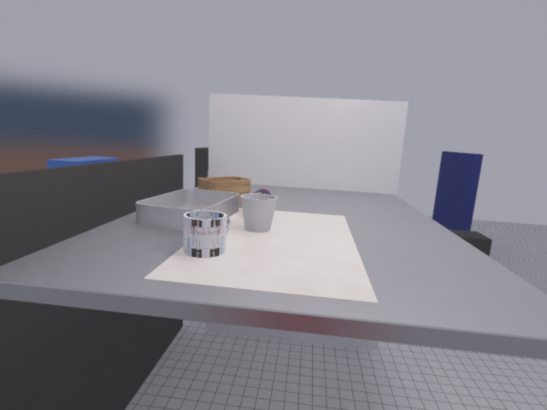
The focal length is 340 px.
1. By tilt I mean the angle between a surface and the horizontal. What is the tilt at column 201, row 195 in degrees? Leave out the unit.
90
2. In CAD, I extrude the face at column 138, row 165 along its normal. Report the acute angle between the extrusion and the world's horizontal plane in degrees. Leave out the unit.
0
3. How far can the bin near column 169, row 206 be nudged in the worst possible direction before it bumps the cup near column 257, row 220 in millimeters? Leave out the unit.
69
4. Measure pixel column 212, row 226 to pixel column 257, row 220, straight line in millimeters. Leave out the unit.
198
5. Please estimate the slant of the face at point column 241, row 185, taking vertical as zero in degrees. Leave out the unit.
0
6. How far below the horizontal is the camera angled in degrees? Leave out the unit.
11
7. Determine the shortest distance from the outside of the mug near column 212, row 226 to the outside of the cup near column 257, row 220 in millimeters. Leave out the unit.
89
